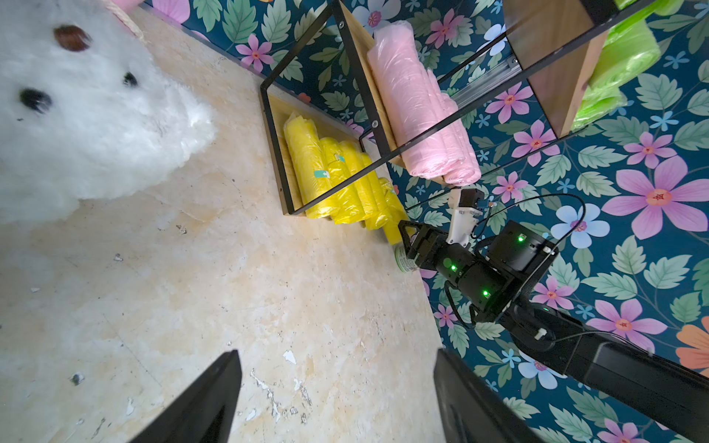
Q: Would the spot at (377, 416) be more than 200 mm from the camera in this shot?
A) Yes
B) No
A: A) Yes
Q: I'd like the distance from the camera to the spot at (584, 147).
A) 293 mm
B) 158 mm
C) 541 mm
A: C) 541 mm
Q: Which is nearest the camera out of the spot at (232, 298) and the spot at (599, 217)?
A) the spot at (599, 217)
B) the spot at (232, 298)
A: B) the spot at (232, 298)
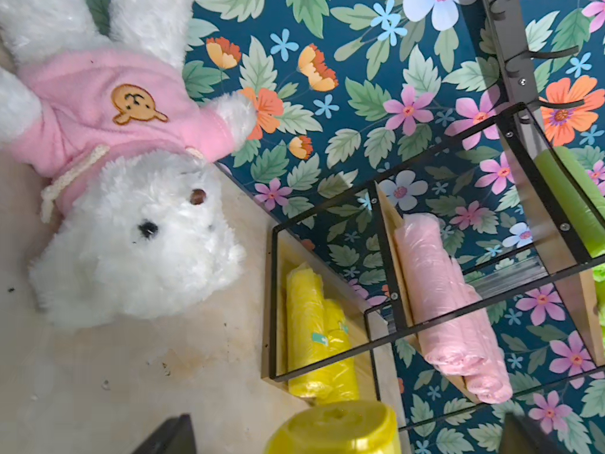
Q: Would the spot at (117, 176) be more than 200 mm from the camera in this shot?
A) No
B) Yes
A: B) Yes
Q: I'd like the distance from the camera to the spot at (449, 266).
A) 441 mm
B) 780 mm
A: A) 441 mm
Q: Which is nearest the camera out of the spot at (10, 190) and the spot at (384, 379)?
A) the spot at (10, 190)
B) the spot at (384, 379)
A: A) the spot at (10, 190)
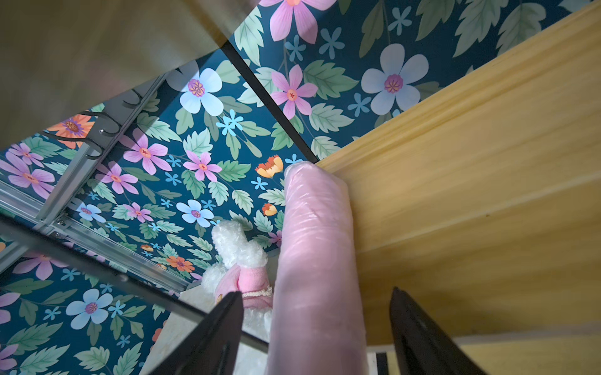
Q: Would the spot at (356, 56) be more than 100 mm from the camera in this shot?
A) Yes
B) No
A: A) Yes
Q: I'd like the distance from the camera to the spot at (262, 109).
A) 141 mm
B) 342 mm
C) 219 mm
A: B) 342 mm
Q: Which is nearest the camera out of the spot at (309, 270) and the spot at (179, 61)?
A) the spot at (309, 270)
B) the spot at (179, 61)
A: A) the spot at (309, 270)
